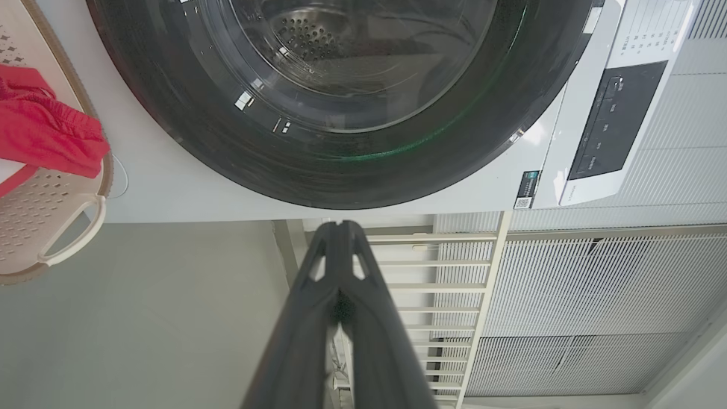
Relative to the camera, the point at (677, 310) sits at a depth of 1878 millimeters.
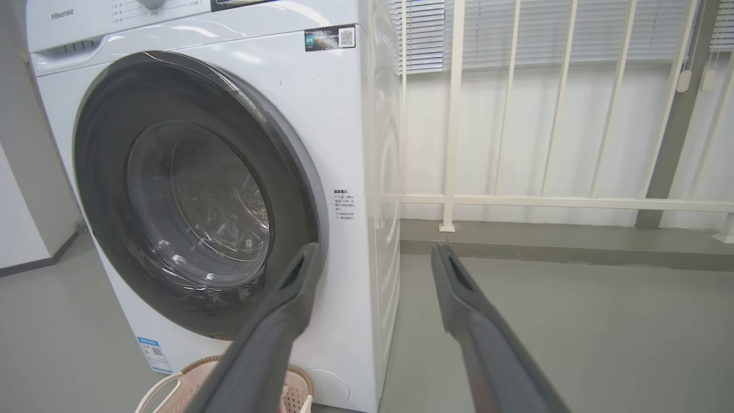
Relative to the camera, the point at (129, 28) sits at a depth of 398 millimeters.
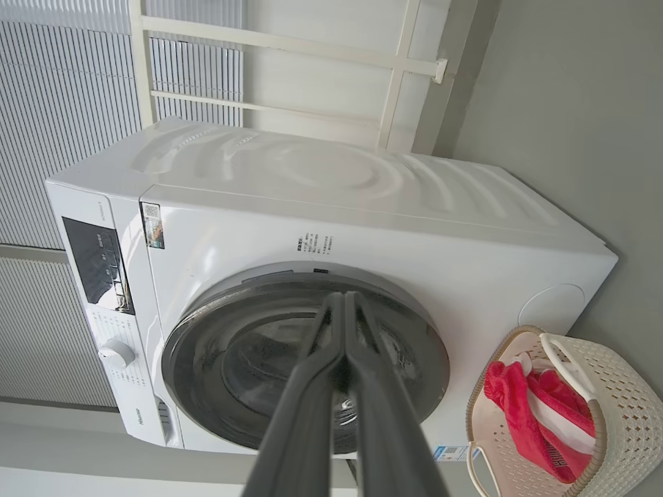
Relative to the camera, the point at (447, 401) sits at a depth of 632 millimeters.
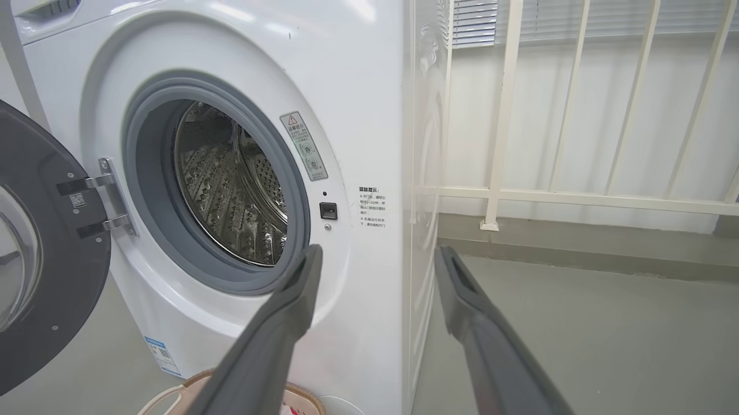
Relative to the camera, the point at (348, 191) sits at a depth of 312 millimeters.
